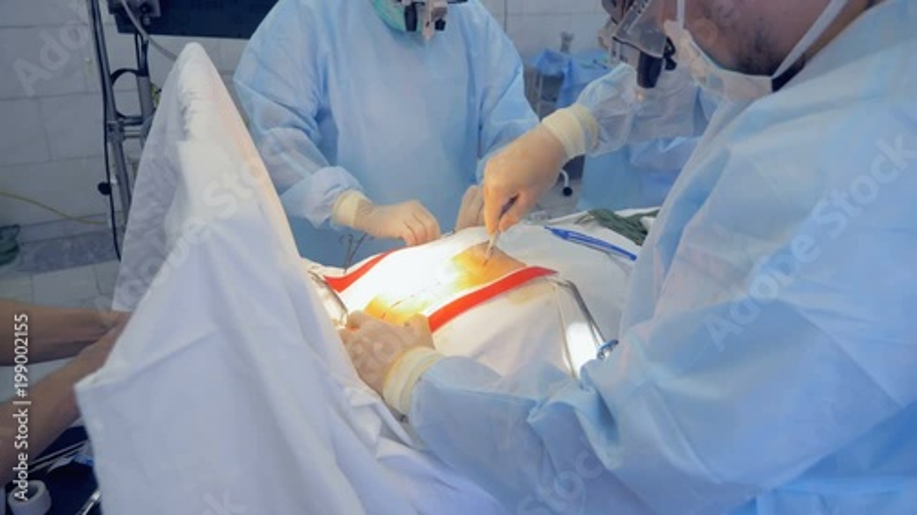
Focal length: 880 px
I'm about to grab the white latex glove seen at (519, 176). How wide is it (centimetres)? I'd estimate 8.7 centimetres.
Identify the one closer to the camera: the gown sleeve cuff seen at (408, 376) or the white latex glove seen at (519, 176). The gown sleeve cuff, by the look of it.
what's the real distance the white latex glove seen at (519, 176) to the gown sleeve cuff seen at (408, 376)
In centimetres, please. Looks like 39.6 centimetres.
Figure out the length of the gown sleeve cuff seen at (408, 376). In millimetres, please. around 72 millimetres
